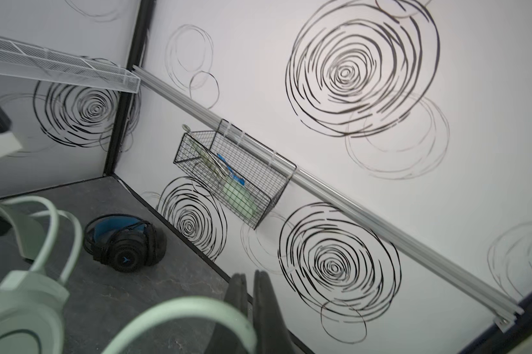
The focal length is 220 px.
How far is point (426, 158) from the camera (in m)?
0.481
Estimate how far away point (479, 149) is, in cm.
44.1
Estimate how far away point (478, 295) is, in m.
0.460
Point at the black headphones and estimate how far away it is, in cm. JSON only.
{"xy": [124, 242], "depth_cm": 56.5}
